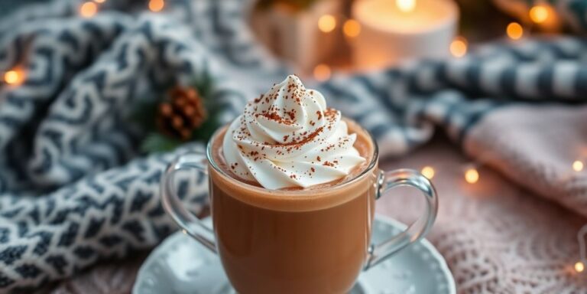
- the pine cone @ <181, 112> to the whipped cream swirl @ <290, 139> straight line: 17 cm
- camera range to the whipped cream swirl: 49 cm
- d(the spot at <559, 102>, the clear glass handle @ <413, 227>): 21 cm
- the clear glass handle @ <413, 227> observed depth: 53 cm
- line length the spot at <548, 27> to the spot at <67, 126>: 37 cm
- the spot at <67, 126> depth: 63 cm
